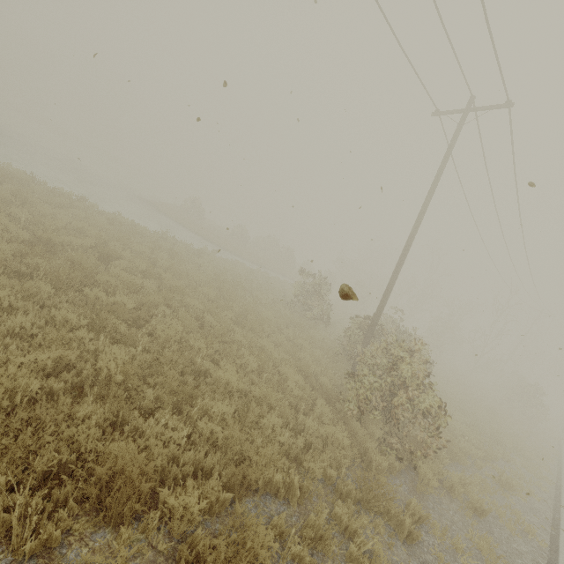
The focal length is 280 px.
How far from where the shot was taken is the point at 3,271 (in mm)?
6059

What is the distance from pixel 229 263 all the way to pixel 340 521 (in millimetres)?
15855

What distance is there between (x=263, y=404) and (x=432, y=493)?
426 cm

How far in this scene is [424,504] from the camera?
20.5ft

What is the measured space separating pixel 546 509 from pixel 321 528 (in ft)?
34.8

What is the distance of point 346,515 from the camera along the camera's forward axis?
4504 millimetres

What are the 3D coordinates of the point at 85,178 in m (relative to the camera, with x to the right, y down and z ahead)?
(-16.24, -8.58, 23.36)

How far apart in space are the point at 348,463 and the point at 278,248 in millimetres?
33720

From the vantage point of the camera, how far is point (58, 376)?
4.42 metres

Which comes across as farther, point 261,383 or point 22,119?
point 22,119

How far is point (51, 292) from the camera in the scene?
5.79 meters

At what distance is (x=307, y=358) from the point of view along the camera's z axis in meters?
9.84

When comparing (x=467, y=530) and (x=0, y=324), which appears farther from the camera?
(x=467, y=530)

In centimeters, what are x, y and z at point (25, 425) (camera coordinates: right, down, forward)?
(-336, 188, 370)

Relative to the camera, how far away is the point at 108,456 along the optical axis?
317cm

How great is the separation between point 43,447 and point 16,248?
5.30m

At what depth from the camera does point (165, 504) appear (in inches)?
125

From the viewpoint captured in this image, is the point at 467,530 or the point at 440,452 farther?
the point at 440,452

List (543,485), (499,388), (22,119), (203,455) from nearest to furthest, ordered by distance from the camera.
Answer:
(203,455), (543,485), (499,388), (22,119)

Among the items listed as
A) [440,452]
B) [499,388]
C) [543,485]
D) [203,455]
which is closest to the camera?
[203,455]
